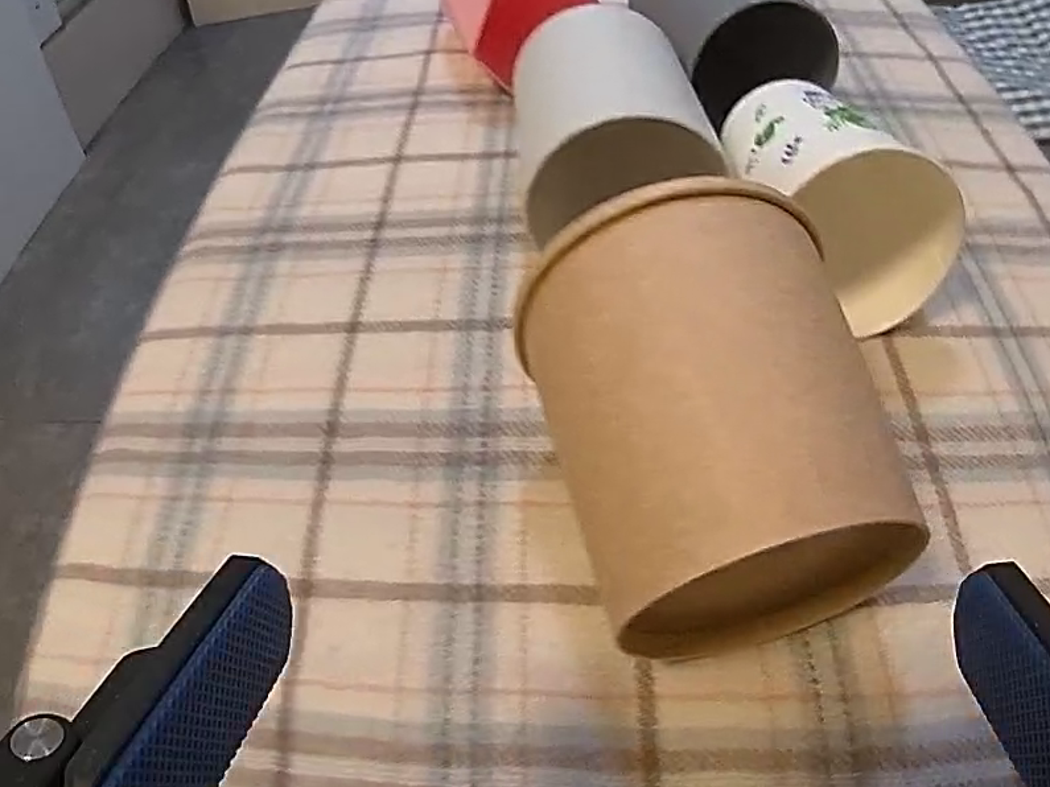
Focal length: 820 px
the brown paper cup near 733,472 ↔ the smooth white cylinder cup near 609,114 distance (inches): 5
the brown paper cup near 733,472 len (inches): 4
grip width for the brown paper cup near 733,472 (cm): 7
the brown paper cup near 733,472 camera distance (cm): 15
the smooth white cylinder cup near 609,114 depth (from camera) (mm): 245
